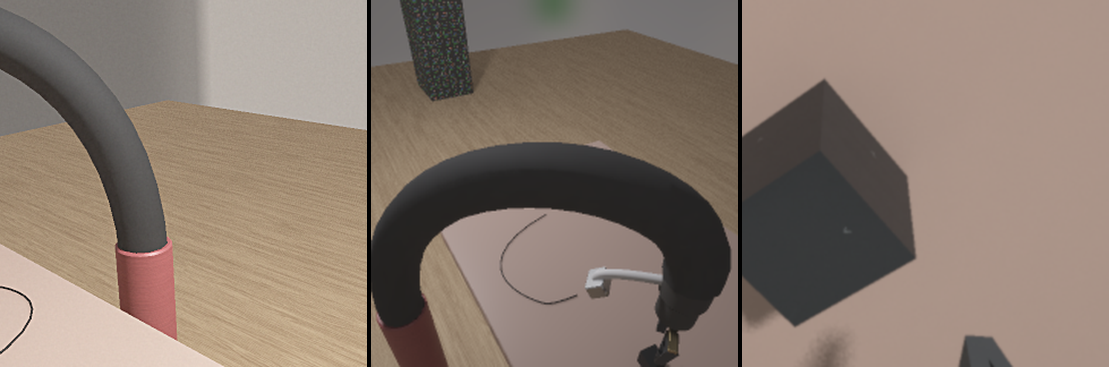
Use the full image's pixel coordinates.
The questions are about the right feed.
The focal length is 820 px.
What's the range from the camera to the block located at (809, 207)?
16.0 centimetres
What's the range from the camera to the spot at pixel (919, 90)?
18.4 centimetres
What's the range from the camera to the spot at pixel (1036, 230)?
20.6 centimetres
